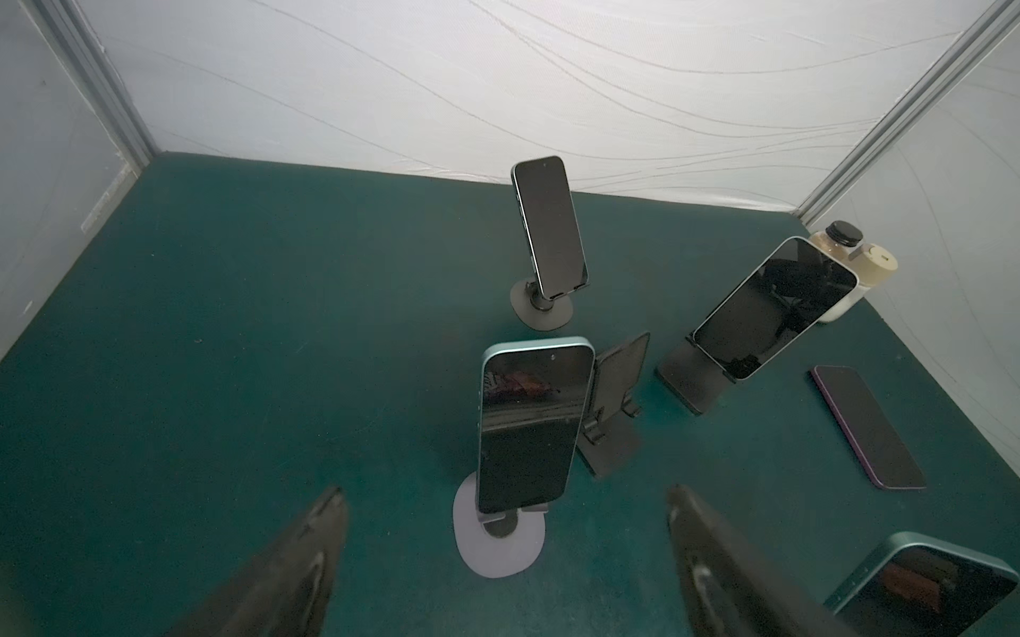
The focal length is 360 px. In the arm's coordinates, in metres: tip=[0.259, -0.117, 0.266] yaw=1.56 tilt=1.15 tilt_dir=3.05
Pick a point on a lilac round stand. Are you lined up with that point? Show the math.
Lilac round stand: pixel (497, 545)
Spot straight below the gripper: (441, 581)
Error right in the picture ~ 0.046 m
Error up in the picture ~ 0.023 m
Picture right, in the arm's axes = (cos(yaw), sin(yaw)) = (cos(1.56), sin(1.56)) = (0.011, 1.000)
Picture up, in the arm's axes = (-sin(yaw), cos(yaw)) = (-1.000, 0.011)
Move = error right * picture right + error up * picture up = 0.046 * (0.011, 1.000) + 0.023 * (-1.000, 0.011) = (-0.022, 0.046) m
Target = tip + move = (0.259, -0.117) + (-0.022, 0.046) = (0.237, -0.071) m
Distance to move = sqrt((-0.022)**2 + 0.046**2) = 0.051 m
Lined up (within 0.02 m)? 0.051 >= 0.02, so no
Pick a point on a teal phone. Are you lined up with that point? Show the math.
Teal phone: pixel (530, 425)
Spot straight below the gripper: (441, 581)
Error right in the picture ~ 0.043 m
Error up in the picture ~ 0.071 m
Picture right, in the arm's axes = (cos(yaw), sin(yaw)) = (cos(1.56), sin(1.56)) = (0.011, 1.000)
Picture up, in the arm's axes = (-sin(yaw), cos(yaw)) = (-1.000, 0.011)
Move = error right * picture right + error up * picture up = 0.043 * (0.011, 1.000) + 0.071 * (-1.000, 0.011) = (-0.071, 0.044) m
Target = tip + move = (0.259, -0.117) + (-0.071, 0.044) = (0.188, -0.073) m
Distance to move = sqrt((-0.071)**2 + 0.044**2) = 0.084 m
Lined up (within 0.02 m)? 0.084 >= 0.02, so no
